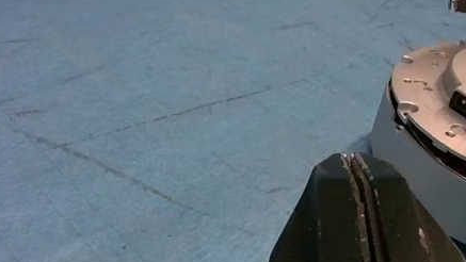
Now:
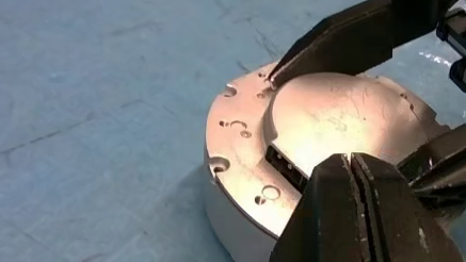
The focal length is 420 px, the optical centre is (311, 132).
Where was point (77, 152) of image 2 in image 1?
[260, 112]
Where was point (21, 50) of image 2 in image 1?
[213, 35]
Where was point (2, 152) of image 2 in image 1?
[206, 105]
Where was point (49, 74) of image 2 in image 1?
[235, 53]
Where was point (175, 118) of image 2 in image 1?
[335, 96]
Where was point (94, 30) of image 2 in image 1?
[265, 24]
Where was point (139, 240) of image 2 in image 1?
hidden
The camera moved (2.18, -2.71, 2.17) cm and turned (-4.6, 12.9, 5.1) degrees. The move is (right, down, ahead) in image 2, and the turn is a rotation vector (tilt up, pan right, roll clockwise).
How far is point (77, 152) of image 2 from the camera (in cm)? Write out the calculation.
Match in image 1: (260, 112)
Lens distortion: small
With the camera's turn undone = (260, 112) rotated by (4.6, -12.9, -5.1) degrees = (156, 85)
Parallax in x = 156 − 77 = 79 px
Pixels from centre = 156 − 311 = -155 px
Depth = (focal length × move right − pixels from centre × move ahead) ÷ parallax = (420 × 2.18 − (-155) × 2.17) ÷ 79 = (915.6 − (-336.35)) ÷ 79 = 1251.95 ÷ 79 = 15.8 cm
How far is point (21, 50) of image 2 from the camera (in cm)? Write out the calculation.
Match in image 1: (213, 35)
Lens distortion: too large to triangulate
Depth ≈ 18.7 cm
